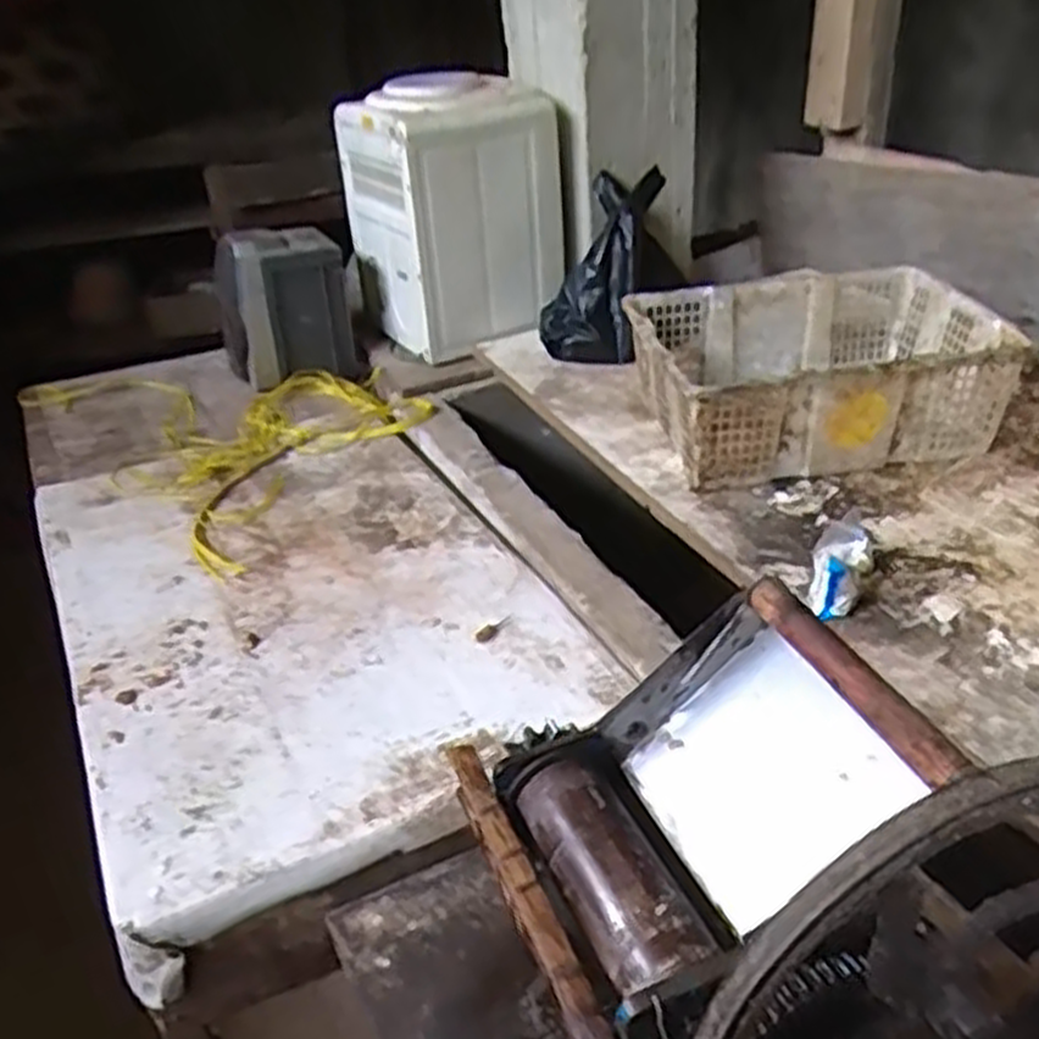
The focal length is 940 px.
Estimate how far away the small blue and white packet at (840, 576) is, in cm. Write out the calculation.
Endpoints: (846, 520), (835, 618)
Real size ≈ 10.9 cm
Apparent size = √((846 − 835)² + (618 − 520)²) = 99 px
Depth = focal length × real size / apparent size = 940 × 10.9 / 99 = 103.5 cm
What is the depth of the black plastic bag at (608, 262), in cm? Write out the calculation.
Endpoints: (653, 166), (616, 363)
Real size ≈ 34.2 cm
Apparent size = √((653 − 616)² + (363 − 166)²) = 200 px
Depth = focal length × real size / apparent size = 940 × 34.2 / 200 = 160.7 cm
